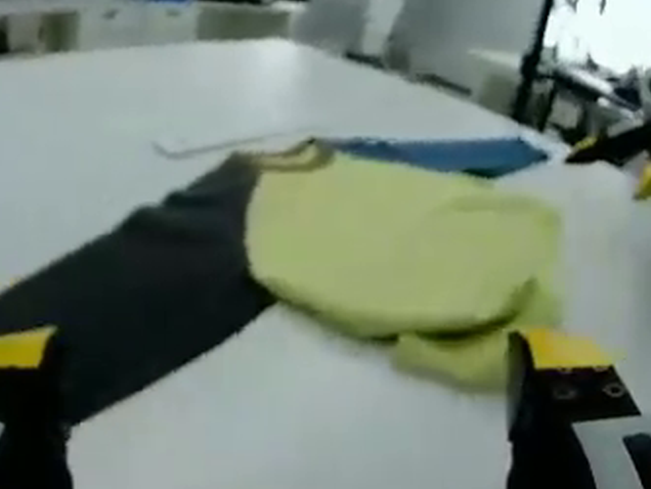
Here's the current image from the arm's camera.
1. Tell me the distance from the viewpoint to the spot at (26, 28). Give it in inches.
Approx. 112.6 in.
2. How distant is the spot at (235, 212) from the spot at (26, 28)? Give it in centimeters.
Approx. 426.2 cm.
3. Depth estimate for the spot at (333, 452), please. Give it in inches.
Approx. 7.7 in.
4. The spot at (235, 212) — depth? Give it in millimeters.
Approx. 350 mm.
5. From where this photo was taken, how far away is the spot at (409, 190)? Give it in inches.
Approx. 17.6 in.
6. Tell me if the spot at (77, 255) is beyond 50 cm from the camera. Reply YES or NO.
NO.
